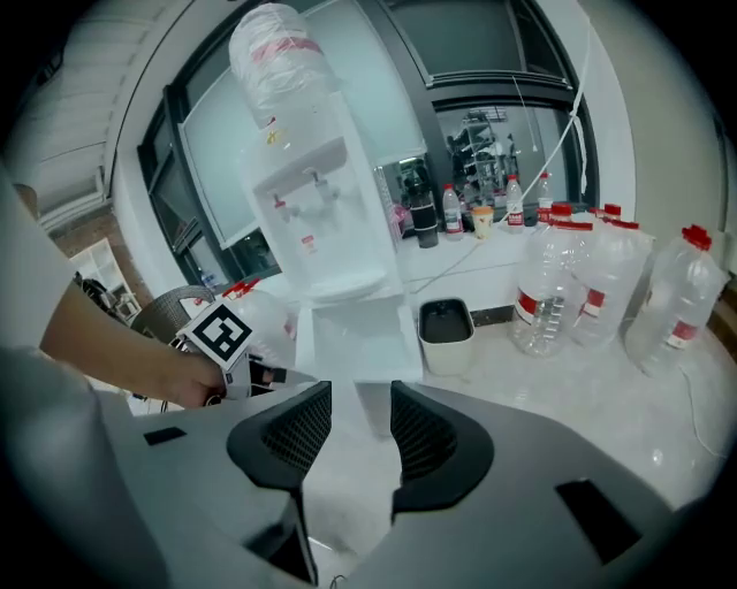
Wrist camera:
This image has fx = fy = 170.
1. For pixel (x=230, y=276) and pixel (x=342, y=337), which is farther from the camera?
My answer is pixel (x=230, y=276).
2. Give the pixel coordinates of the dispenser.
(x=317, y=196)
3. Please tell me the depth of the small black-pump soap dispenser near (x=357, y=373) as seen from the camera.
This image doesn't seem to have a small black-pump soap dispenser in it.
